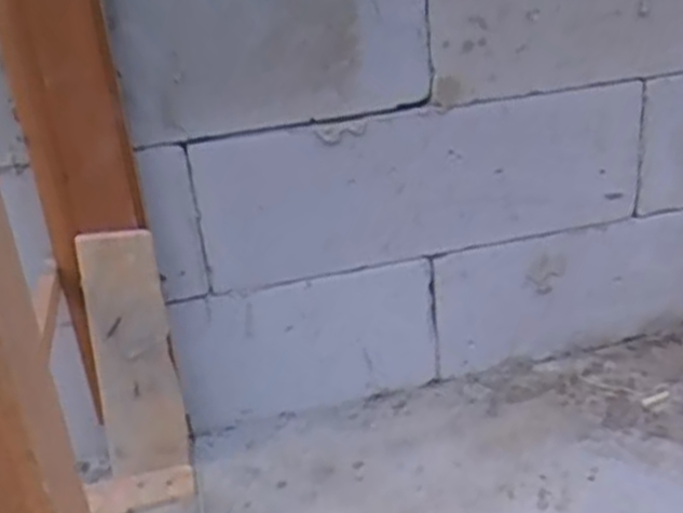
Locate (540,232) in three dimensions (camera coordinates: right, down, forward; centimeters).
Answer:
(28.9, -3.5, 118.7)

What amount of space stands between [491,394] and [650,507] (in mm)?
296

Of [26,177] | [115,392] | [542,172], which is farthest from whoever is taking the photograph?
[542,172]

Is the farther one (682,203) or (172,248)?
(682,203)

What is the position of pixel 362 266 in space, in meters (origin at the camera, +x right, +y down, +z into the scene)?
(0.028, 0.013, 1.117)

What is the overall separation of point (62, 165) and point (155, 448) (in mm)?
387

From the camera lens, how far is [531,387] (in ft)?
3.972

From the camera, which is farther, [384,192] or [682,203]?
[682,203]

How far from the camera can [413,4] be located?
3.250ft

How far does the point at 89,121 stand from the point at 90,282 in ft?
0.634

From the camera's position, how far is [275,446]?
3.674ft

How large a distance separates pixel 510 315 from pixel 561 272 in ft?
0.328

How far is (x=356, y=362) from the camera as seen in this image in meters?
1.180

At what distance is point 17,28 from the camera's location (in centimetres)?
84.6

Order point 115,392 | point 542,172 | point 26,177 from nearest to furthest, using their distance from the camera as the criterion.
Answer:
point 26,177, point 115,392, point 542,172

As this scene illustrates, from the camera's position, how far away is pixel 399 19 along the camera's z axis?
3.252 feet

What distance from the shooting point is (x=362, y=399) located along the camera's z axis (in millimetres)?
1195

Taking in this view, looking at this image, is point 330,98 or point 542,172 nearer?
point 330,98

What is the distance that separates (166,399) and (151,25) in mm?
453

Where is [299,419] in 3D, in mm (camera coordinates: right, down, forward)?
(-60, 232, 1175)

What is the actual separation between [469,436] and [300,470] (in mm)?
232

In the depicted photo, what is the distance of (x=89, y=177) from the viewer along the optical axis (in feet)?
3.011

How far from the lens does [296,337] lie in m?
1.140
